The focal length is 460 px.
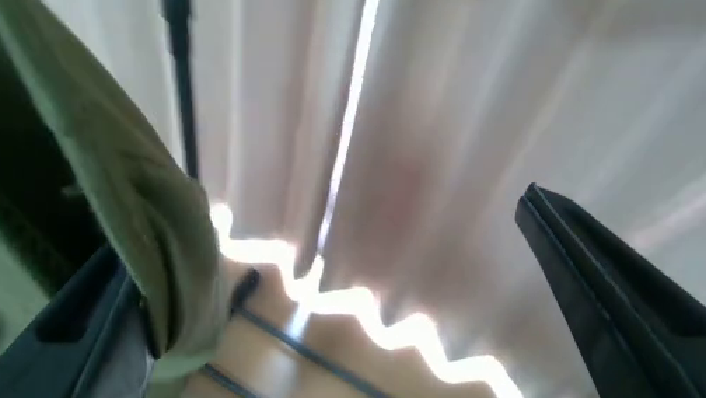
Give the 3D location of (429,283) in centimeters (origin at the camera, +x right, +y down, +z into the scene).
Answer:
(15.9, 17.8, 95.9)

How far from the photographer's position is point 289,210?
0.982 metres

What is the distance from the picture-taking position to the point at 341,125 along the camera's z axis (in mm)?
770

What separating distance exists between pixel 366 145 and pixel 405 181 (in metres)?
0.093

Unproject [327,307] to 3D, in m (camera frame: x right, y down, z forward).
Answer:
(-0.067, 0.281, 1.170)

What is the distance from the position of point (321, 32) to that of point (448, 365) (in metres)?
0.840

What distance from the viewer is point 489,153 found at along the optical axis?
0.689 metres

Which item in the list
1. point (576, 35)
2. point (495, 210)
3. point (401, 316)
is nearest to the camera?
point (576, 35)

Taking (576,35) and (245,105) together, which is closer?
(576,35)

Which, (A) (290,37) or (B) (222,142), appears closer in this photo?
(A) (290,37)

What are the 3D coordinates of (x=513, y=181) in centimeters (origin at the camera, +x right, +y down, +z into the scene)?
(23.8, -2.5, 69.6)

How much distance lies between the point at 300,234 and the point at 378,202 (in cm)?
24.1

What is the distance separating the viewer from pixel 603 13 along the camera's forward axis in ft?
1.666

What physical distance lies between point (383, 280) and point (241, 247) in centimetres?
40.6

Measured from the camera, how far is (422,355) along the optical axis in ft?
3.705

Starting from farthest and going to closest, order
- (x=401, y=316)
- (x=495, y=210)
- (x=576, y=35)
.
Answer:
(x=401, y=316)
(x=495, y=210)
(x=576, y=35)

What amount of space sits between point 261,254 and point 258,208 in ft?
0.551

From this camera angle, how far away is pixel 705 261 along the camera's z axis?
0.635 metres

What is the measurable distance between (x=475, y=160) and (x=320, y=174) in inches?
11.83

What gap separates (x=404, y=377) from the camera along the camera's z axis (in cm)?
109.3

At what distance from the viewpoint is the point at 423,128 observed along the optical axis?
28.01 inches

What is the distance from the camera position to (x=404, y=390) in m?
1.074

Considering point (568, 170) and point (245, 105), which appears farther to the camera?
point (245, 105)
